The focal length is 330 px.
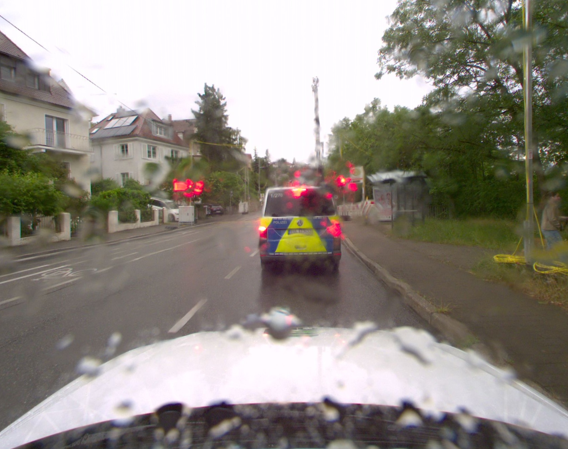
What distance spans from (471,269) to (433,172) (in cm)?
1685

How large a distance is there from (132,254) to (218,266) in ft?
11.1

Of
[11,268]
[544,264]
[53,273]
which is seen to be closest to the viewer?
[544,264]

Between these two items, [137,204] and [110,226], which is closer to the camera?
[110,226]

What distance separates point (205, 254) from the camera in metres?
10.3

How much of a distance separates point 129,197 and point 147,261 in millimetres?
12530

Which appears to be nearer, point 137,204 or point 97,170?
point 137,204

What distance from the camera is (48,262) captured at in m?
9.16

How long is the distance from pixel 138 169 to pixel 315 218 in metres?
31.9

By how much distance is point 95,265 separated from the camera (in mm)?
8429

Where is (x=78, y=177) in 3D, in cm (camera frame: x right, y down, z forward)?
(-1482, -342, 2362)

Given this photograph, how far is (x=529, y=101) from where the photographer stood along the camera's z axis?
17.0ft

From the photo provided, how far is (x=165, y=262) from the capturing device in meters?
8.84

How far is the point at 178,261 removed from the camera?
30.0 feet

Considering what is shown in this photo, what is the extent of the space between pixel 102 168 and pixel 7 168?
2296 centimetres

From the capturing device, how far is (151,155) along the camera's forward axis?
3613cm

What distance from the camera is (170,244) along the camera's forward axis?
12598mm

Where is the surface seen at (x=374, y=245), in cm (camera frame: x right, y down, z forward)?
(295, 67, 1074)

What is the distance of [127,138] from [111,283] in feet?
104

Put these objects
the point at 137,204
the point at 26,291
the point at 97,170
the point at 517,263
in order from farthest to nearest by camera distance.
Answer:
the point at 97,170, the point at 137,204, the point at 26,291, the point at 517,263

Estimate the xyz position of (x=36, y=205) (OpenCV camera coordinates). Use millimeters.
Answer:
(-9488, -742, 12654)

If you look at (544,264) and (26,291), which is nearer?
(544,264)

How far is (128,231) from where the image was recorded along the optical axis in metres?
18.3
